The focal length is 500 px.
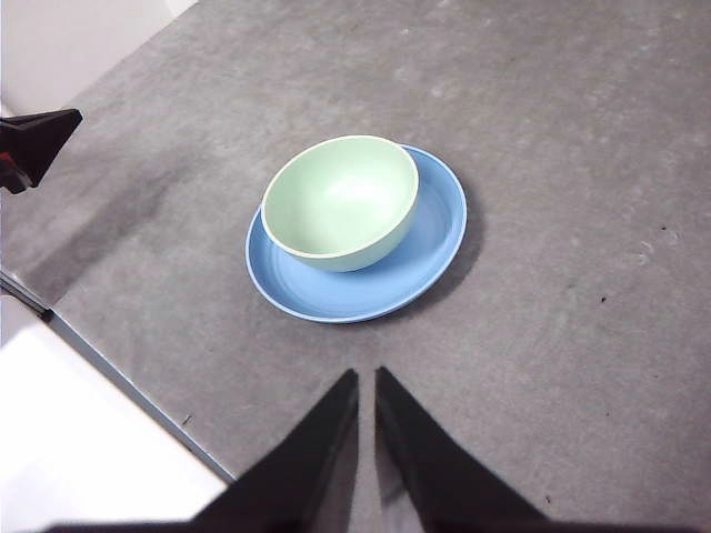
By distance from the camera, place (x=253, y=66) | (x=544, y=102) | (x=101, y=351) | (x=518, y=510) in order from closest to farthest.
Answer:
1. (x=518, y=510)
2. (x=101, y=351)
3. (x=544, y=102)
4. (x=253, y=66)

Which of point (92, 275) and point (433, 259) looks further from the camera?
point (92, 275)

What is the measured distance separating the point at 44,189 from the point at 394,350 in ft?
1.65

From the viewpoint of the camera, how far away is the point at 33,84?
3.928 feet

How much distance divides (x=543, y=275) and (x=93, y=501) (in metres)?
0.38

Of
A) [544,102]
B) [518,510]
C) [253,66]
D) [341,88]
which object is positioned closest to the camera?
[518,510]

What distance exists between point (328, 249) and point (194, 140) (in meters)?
0.27

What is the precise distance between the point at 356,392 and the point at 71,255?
1.719 ft

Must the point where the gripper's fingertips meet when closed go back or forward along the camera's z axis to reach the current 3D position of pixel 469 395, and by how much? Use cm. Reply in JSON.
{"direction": "forward", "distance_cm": 22.5}

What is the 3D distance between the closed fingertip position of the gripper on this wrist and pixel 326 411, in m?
0.03

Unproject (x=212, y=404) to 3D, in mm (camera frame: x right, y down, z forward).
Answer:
(-119, 110, 394)

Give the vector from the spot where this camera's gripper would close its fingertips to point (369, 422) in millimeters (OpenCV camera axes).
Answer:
(2, 82, 231)

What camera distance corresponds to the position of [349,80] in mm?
596

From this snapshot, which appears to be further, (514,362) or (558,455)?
(514,362)

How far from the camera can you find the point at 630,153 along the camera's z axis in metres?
0.43

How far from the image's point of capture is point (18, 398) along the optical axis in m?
0.44

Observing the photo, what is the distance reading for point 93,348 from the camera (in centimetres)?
45.6

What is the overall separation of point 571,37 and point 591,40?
0.072ft

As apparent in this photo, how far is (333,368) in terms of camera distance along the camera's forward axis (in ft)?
1.26

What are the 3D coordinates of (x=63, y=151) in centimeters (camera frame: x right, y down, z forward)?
(-39.1, -14.8, 65.6)

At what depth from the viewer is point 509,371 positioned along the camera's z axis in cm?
35.1

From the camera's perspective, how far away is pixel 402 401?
0.10m

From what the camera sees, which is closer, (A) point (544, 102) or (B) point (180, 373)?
(B) point (180, 373)

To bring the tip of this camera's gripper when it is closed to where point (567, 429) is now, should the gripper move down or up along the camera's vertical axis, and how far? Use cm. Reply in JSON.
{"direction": "down", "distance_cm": 7.6}

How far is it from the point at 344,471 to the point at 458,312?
0.30 metres

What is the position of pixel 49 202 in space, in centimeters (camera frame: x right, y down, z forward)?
(-37.4, -7.4, 59.9)

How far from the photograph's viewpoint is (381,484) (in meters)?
0.11
